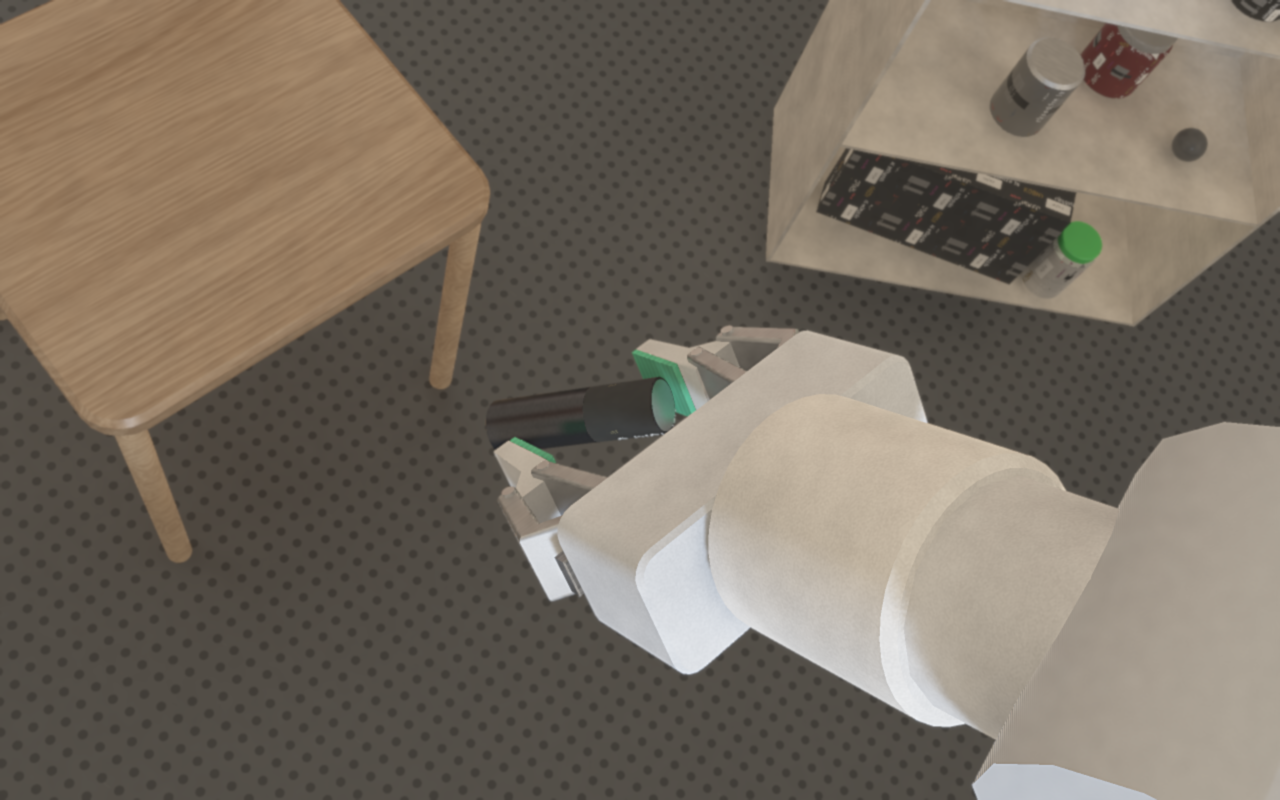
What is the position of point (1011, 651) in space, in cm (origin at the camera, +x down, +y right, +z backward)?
(5.7, 8.4, -30.7)

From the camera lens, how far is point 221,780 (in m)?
1.51

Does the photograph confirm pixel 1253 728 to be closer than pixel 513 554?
Yes

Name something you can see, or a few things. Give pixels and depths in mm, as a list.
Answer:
- battery (584, 414): 493 mm

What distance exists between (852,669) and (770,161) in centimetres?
167.5

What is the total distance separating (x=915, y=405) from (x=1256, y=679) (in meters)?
0.18

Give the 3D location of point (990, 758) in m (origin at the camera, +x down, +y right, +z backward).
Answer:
(0.076, 0.075, -0.289)

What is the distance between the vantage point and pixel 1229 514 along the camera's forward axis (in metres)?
0.28

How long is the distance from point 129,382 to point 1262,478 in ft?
3.52

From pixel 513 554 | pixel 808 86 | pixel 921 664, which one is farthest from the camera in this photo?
pixel 808 86

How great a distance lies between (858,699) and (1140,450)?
0.57 m

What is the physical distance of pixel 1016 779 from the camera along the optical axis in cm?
27.8

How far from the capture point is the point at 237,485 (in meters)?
1.64

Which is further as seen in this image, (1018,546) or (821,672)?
(821,672)

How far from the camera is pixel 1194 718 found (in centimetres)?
25.4

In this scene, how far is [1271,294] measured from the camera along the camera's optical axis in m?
2.06

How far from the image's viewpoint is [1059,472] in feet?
6.14

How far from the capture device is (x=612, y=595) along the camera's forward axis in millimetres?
403
